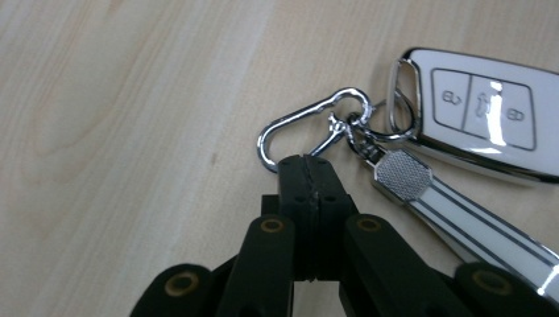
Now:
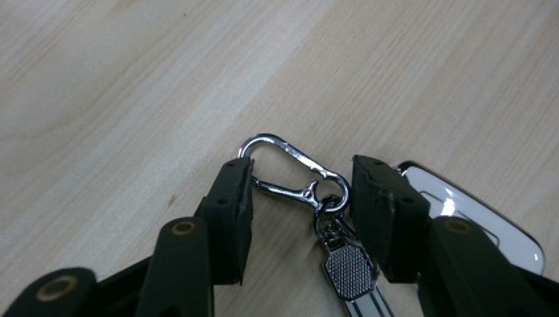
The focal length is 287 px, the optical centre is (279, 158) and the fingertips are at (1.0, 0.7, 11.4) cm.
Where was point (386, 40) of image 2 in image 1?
out of view
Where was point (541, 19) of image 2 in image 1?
out of view
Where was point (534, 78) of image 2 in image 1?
out of view
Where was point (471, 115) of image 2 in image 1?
out of view
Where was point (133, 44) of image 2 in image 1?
[135, 34]
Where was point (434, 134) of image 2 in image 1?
[441, 17]
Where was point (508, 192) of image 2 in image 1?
[537, 46]
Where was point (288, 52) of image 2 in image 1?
out of view
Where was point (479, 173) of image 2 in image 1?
[500, 39]
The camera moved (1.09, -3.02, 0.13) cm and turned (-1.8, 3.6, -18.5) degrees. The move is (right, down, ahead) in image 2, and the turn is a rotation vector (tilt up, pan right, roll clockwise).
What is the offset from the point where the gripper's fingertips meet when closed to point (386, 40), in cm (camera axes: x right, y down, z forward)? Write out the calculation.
Match in image 1: out of view, so can't triangulate
Estimated depth ≈ 13.1 cm
Right of the camera = (x - centre x) · depth / focal length = (386 - 279) · 13.1 / 287 = 4.9 cm
Down from the camera = (y - centre y) · depth / focal length = (40 - 158) · 13.1 / 287 = -5.4 cm
Offset = (right, down, depth) - fingertips = (4.9, -5.4, 13.1) - (1.0, 0.7, 11.4) = (3.9, -6.1, 1.7) cm
Would closing now pinch that exact spot? no
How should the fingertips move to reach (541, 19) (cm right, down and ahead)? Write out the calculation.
Match in image 1: out of view, so can't triangulate
Estimated depth ≈ 13.8 cm
Right of the camera = (x - centre x) · depth / focal length = (541 - 279) · 13.8 / 287 = 12.6 cm
Down from the camera = (y - centre y) · depth / focal length = (19 - 158) · 13.8 / 287 = -6.7 cm
Offset = (right, down, depth) - fingertips = (12.6, -6.7, 13.8) - (1.0, 0.7, 11.4) = (11.6, -7.4, 2.4) cm
Would closing now pinch that exact spot? no
